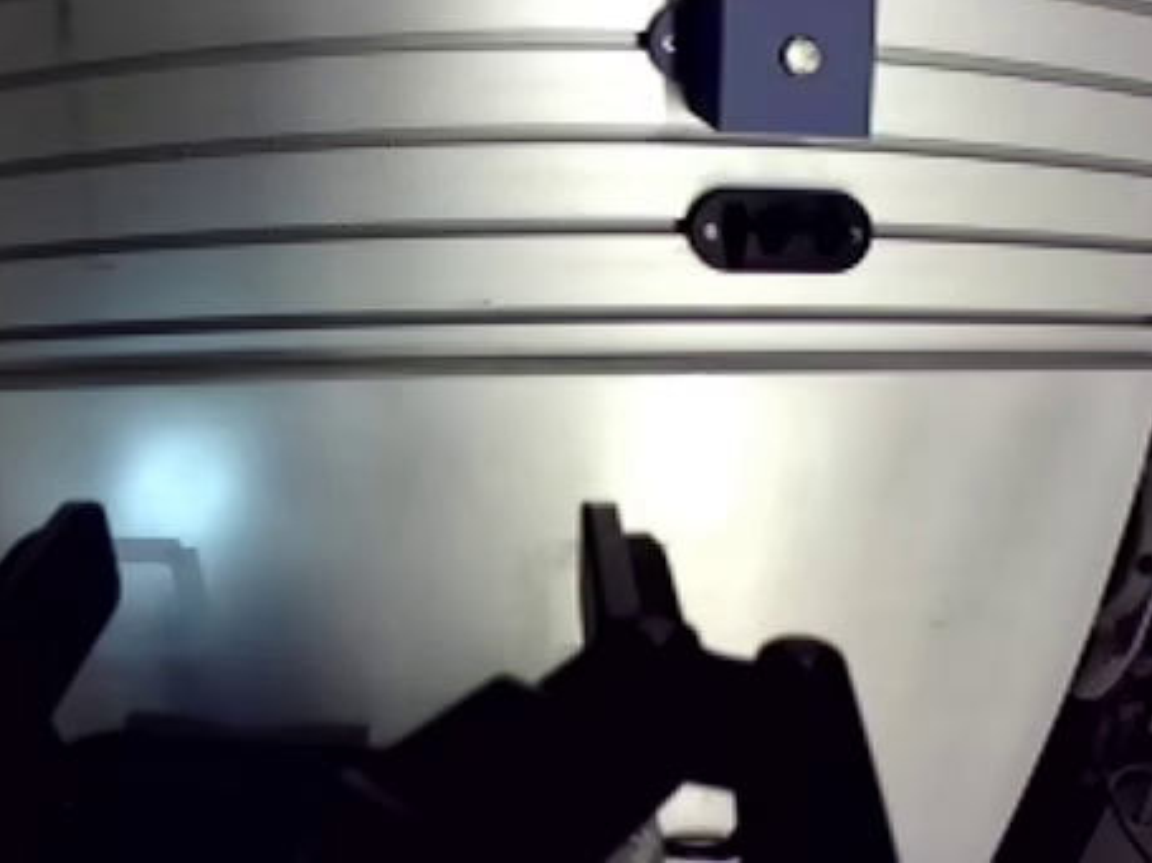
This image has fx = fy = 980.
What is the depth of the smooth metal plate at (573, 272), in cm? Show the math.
True size ≈ 3.9 cm
Edges: (548, 239), (549, 310)
Apparent size = √((549 − 548)² + (310 − 239)²) = 71 px
Distance from the camera = focal length × true size ÷ apparent size = 980 × 3.9 ÷ 71 = 53.8 cm
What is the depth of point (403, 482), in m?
0.56
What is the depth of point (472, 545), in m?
0.57
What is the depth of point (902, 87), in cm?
47.6
